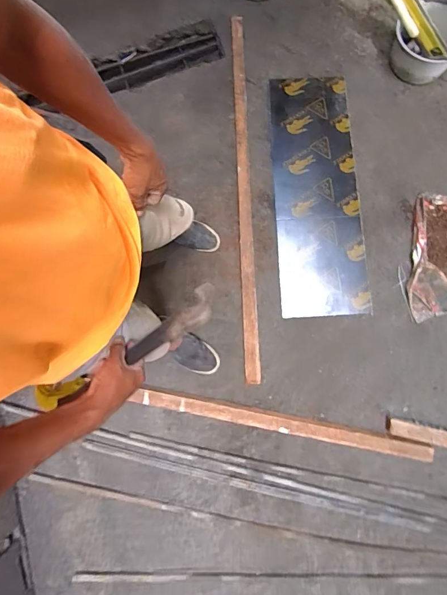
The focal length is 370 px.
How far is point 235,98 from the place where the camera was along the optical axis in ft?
4.36

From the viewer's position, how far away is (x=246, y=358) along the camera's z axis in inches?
52.27

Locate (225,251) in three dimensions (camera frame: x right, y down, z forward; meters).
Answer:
(0.016, -0.189, 1.352)

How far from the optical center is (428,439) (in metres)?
1.23

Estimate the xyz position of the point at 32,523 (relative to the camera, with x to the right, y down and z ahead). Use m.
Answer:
(-0.581, 0.665, 1.434)

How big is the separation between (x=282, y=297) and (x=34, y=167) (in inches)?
44.36

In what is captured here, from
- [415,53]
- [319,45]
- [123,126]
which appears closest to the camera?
[123,126]

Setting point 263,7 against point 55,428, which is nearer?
point 55,428

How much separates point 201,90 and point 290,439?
4.389ft

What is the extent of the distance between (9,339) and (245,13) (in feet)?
5.44

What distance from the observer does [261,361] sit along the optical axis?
4.403 ft

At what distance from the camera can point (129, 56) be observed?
1438 mm

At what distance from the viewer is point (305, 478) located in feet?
4.39

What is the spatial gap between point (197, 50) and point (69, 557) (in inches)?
74.45

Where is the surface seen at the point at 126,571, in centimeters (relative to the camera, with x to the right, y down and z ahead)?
(-28.2, 81.0, 142.7)

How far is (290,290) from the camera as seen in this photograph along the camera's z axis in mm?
1335

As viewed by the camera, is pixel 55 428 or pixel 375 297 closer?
pixel 55 428

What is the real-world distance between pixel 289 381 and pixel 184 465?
0.43 meters

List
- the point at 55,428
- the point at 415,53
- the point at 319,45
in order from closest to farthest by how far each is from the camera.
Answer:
the point at 55,428, the point at 415,53, the point at 319,45

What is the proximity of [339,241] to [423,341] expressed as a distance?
1.479 feet

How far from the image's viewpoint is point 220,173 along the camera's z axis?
1.35 meters

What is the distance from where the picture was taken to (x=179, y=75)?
140.0 centimetres

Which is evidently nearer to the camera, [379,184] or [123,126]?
[123,126]
